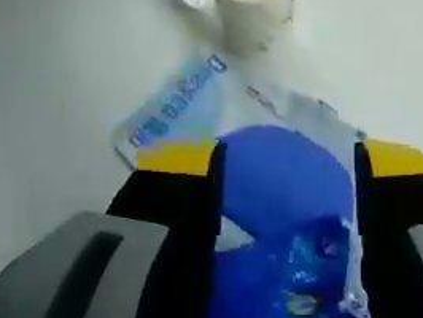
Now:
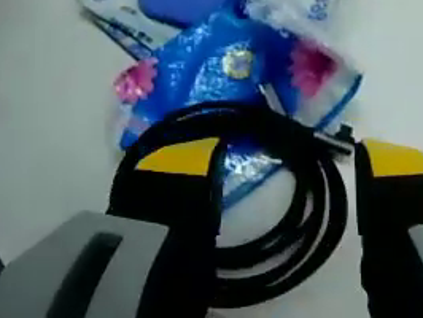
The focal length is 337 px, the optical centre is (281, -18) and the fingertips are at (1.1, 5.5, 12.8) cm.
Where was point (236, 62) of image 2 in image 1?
[303, 304]
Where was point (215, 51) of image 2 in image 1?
[283, 287]
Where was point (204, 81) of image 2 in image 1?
[264, 314]
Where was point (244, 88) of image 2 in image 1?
out of view
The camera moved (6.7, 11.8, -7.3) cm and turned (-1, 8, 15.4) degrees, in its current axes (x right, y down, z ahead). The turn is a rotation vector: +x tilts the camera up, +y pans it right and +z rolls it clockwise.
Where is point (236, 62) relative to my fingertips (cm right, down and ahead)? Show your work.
In image 1: (303, 304)
Lens distortion: too large to triangulate
Depth by eye ~ 19.8 cm
Right of the camera = (x - centre x) * depth / focal length = (236 - 281) * 19.8 / 337 = -2.6 cm
Down from the camera = (y - centre y) * depth / focal length = (62 - (-18)) * 19.8 / 337 = 4.7 cm
From the fingertips = (right, down, depth) - fingertips = (-2.6, 4.7, 19.8) - (1.1, 5.5, 12.8) = (-3.7, -0.8, 7.0) cm
Between the fingers? no
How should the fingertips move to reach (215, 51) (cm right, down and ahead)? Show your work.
In image 1: (283, 287)
Lens distortion: too large to triangulate
Depth by eye ~ 20.7 cm
Right of the camera ~ -4.2 cm
Down from the camera ~ 4.4 cm
From the fingertips = (right, down, depth) - fingertips = (-4.2, 4.4, 20.7) - (1.1, 5.5, 12.8) = (-5.3, -1.1, 7.9) cm
Between the fingers? no
